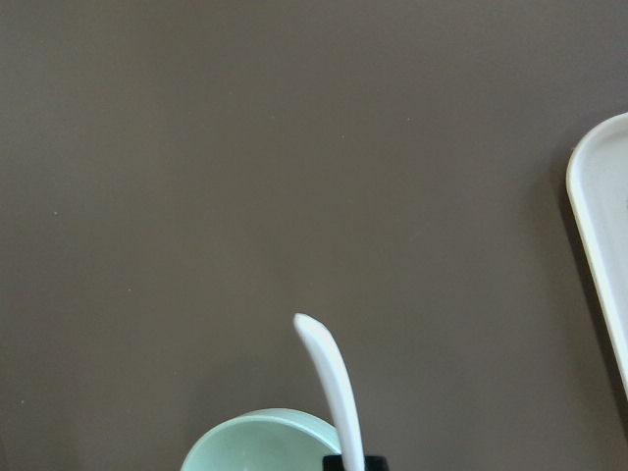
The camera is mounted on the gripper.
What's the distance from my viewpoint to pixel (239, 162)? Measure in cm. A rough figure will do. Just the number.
33

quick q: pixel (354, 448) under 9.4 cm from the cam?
No.

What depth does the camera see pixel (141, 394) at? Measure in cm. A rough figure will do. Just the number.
36

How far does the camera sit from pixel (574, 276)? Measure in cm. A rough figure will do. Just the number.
26

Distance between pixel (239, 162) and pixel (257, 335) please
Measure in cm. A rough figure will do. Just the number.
13

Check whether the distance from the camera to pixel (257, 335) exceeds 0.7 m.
No.

